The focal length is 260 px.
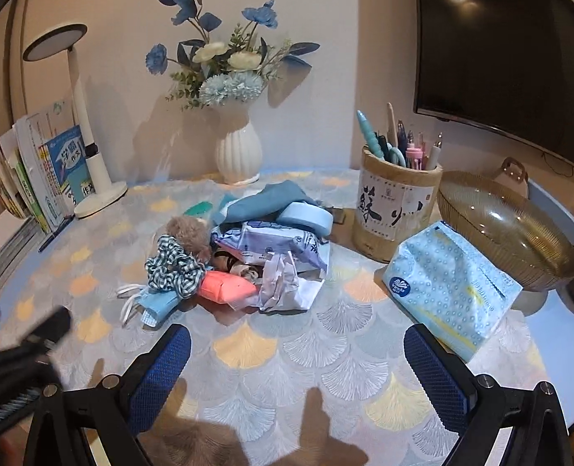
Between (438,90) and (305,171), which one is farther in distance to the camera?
(305,171)

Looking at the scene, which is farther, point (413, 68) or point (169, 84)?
point (169, 84)

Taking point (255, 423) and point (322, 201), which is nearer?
point (255, 423)

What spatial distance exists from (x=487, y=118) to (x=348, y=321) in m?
0.48

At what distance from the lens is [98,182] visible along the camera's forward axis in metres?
0.51

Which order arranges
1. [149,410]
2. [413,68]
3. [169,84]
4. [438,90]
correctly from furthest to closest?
[169,84] → [413,68] → [438,90] → [149,410]

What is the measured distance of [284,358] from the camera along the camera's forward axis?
201 mm

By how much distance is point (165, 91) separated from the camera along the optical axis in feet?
1.49

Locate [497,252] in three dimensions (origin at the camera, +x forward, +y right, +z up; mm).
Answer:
(195, 214, -15)

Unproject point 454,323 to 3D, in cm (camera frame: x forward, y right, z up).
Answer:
(17.7, 14.5, -7.6)

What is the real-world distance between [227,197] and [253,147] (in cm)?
12.4

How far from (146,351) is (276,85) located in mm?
499

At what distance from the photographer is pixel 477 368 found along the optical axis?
0.537 ft

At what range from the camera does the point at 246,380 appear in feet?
0.60

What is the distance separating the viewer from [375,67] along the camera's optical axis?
1.364 feet

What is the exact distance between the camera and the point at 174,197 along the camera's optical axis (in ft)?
1.50

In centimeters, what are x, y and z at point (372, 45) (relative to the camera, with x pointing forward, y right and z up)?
(38.8, 16.4, 37.9)

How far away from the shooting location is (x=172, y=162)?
55.7 cm

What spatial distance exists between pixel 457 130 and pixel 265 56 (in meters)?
0.45

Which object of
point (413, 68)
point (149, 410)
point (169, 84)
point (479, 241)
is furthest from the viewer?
point (169, 84)

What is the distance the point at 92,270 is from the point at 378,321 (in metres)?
0.39

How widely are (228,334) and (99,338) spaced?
15.8 cm

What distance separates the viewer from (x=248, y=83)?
366mm
